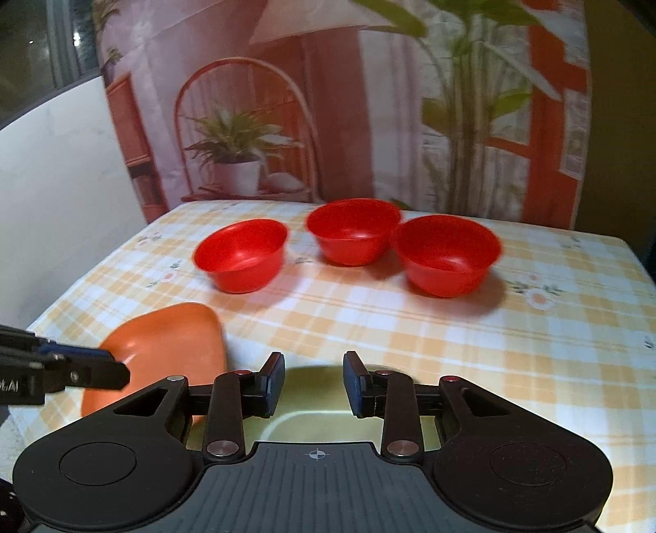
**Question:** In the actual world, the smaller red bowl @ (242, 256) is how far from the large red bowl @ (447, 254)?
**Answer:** Approximately 261 mm

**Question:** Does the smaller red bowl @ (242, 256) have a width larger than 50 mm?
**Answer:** Yep

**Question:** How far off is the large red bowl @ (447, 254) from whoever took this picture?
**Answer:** Approximately 341 mm

